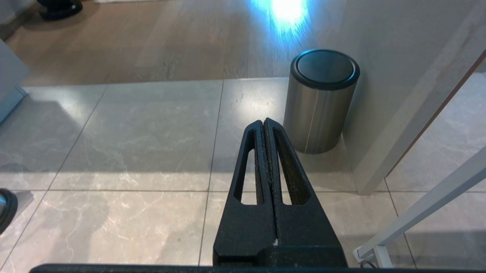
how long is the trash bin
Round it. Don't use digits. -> thirty-five centimetres
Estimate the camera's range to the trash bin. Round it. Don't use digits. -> seventy-two centimetres
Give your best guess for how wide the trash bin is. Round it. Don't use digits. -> nineteen centimetres
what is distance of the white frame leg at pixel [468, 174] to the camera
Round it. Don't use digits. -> thirty centimetres
